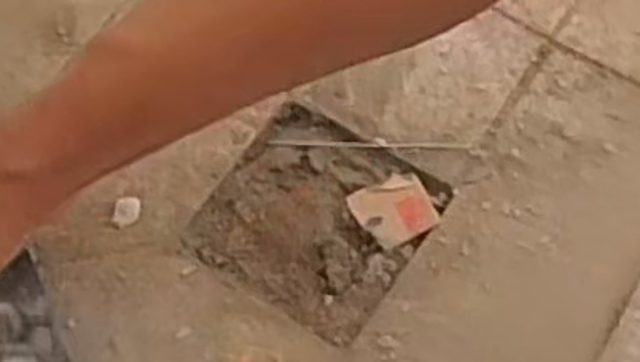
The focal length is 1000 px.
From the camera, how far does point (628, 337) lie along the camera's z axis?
1.558ft

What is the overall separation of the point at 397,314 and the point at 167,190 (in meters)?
0.14

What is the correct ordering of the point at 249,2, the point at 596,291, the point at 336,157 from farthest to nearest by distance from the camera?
the point at 336,157 → the point at 596,291 → the point at 249,2

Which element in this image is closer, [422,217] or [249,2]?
[249,2]

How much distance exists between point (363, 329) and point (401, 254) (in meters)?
0.05

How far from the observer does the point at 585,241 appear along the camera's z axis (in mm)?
501

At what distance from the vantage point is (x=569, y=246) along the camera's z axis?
50.1 centimetres

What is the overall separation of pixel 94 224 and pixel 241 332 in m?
0.09

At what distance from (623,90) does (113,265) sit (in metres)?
0.29

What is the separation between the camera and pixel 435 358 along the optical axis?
478mm

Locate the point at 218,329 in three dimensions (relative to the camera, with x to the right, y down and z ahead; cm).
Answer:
(-4.9, 7.2, 49.2)

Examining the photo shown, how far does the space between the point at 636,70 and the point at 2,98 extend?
13.42 inches

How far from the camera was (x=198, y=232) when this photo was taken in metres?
0.53

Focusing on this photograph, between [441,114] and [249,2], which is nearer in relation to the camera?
[249,2]

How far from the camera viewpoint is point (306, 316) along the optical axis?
504 mm

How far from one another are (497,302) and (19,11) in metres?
0.30

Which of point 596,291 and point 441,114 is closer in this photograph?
point 596,291

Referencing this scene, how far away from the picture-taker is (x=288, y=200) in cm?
53.8

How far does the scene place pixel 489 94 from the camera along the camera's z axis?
1.798 ft

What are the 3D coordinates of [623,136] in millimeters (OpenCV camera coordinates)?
(163, -24, 529)

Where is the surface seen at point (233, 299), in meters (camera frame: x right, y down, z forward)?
(-0.043, 0.059, 0.502)

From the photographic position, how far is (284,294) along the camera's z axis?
51.1 centimetres

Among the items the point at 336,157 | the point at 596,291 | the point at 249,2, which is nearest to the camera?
the point at 249,2
